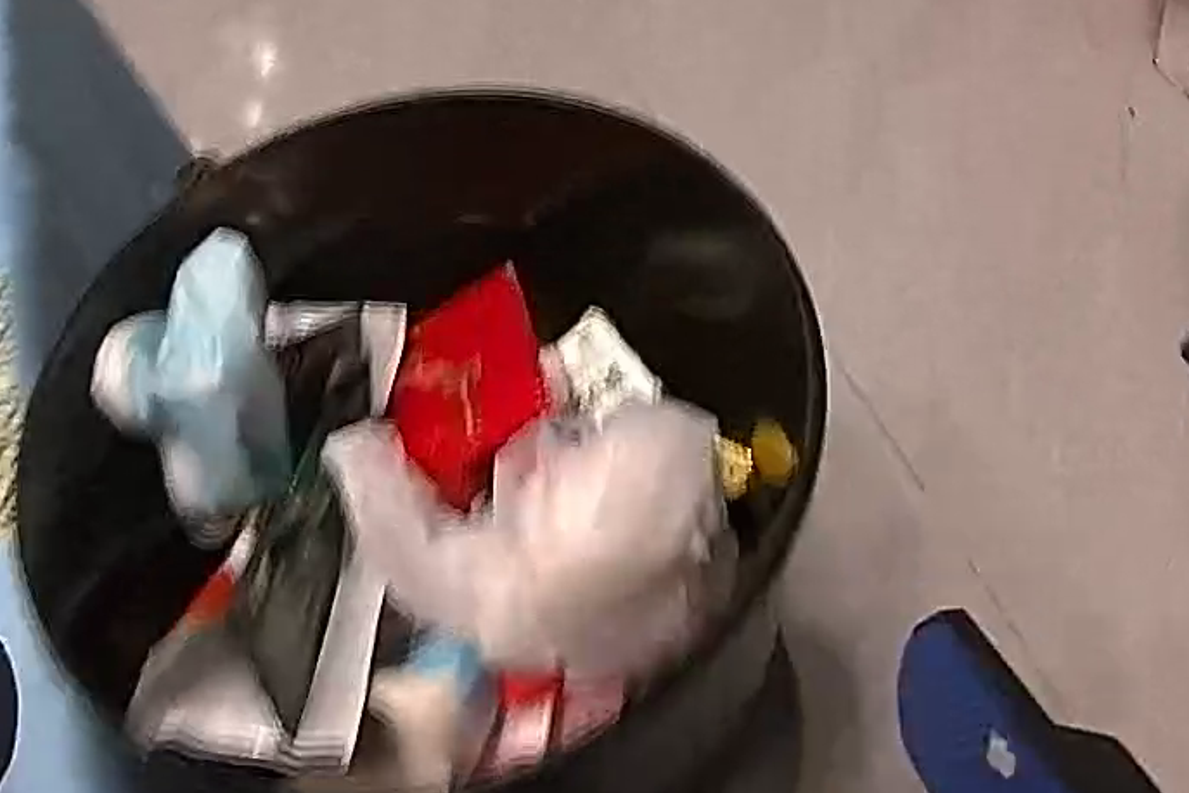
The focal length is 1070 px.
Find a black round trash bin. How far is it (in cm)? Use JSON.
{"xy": [398, 196], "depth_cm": 35.1}
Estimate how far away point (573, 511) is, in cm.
25.2
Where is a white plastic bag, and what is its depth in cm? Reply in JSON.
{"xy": [591, 563], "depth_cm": 24.7}
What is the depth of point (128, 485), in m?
0.322
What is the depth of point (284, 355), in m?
0.358
